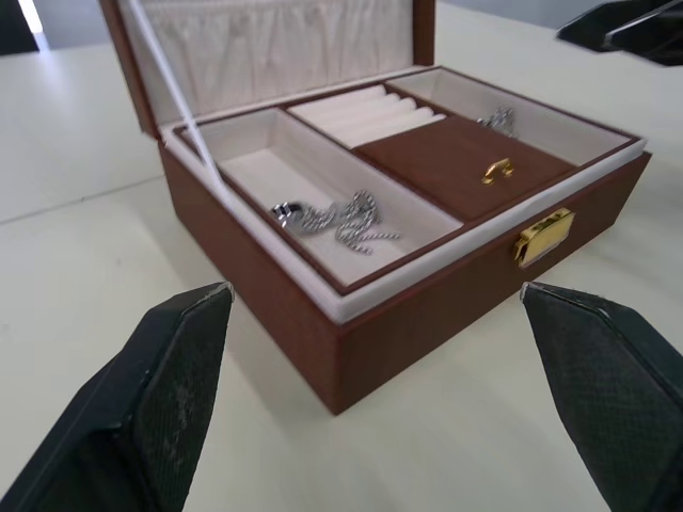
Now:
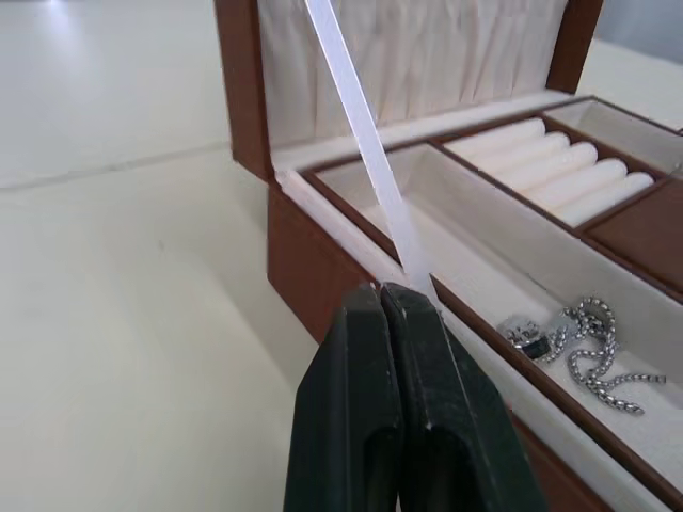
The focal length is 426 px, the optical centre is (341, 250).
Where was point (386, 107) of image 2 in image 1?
[257, 87]
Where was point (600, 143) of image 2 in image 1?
[417, 97]
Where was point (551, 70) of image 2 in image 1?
[414, 51]
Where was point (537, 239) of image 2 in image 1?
[332, 159]
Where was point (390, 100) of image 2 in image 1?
[258, 82]
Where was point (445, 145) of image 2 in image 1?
[290, 108]
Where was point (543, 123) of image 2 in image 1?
[384, 87]
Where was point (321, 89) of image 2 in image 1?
[196, 77]
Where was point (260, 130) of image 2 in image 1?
[145, 106]
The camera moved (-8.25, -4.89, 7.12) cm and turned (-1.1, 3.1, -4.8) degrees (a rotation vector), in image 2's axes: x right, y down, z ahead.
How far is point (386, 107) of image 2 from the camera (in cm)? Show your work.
In image 1: (257, 87)
Lens distortion: small
Without the rotation = (257, 87) rotated by (1.1, -3.1, 4.8) degrees = (247, 68)
Shift in x = 247 − 386 = -139 px
Pixels from centre = 247 − 341 = -94 px
Depth = (focal length × move right − pixels from centre × move ahead) ÷ shift = (426 × (-8.25) − (-94) × 7.12) ÷ (-139) = (-3514.5 − (-669.28)) ÷ (-139) = -2845.22 ÷ (-139) = 20.5 cm
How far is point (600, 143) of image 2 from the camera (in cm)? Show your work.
In image 1: (417, 97)
Lens distortion: small
Without the rotation = (417, 97) rotated by (1.1, -3.1, 4.8) degrees = (407, 95)
Shift in x = 407 − 600 = -193 px
Pixels from centre = 407 − 341 = 66 px
Depth = (focal length × move right − pixels from centre × move ahead) ÷ shift = (426 × (-8.25) − 66 × 7.12) ÷ (-193) = (-3514.5 − 469.92) ÷ (-193) = -3984.42 ÷ (-193) = 20.6 cm
